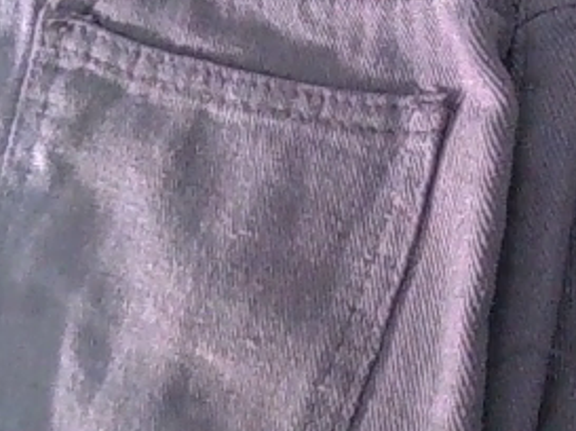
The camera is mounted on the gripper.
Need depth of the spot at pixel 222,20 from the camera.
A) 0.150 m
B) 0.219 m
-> B)
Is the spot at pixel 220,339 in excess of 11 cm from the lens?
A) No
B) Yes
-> B)
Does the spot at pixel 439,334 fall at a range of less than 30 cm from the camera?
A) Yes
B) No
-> A)
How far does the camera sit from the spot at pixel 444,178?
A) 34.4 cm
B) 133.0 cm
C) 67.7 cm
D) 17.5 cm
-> D)
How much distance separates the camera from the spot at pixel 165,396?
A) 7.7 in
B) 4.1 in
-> A)
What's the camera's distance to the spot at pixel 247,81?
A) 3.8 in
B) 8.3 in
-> B)
